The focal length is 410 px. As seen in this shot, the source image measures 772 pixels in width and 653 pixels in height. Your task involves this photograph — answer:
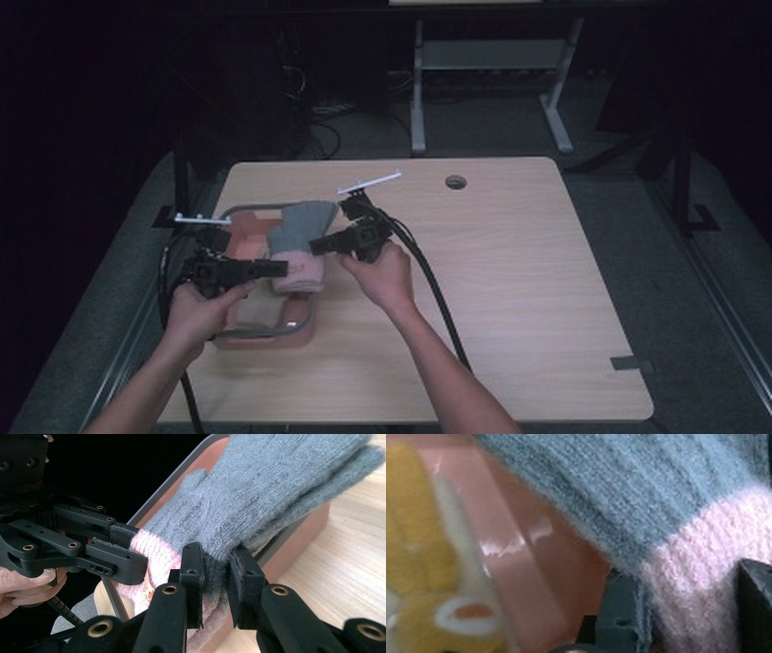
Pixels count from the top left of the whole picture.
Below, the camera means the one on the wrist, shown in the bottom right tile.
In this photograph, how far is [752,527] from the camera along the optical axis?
4.55 inches

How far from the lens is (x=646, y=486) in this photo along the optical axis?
11.2 centimetres

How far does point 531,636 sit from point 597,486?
139 mm

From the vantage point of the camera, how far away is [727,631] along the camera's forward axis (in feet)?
0.358

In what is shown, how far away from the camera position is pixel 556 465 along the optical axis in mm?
112

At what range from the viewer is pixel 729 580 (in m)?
0.109

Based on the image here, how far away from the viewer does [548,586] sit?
24.4cm

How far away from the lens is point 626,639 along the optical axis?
0.076 meters

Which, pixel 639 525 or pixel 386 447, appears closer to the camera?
pixel 639 525

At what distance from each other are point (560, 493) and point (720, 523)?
0.150ft

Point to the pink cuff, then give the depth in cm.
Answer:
(729, 557), 11.2 cm

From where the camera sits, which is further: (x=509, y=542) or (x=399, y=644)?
(x=509, y=542)

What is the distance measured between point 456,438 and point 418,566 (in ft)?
0.359

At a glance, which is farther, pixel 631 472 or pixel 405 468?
pixel 405 468

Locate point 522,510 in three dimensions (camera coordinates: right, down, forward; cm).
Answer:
(-3.2, -1.9, 25.8)

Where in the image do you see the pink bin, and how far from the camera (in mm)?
[531, 552], 252 mm

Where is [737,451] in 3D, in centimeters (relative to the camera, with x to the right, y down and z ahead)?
(4.9, -2.9, 12.3)

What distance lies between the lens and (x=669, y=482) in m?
0.113
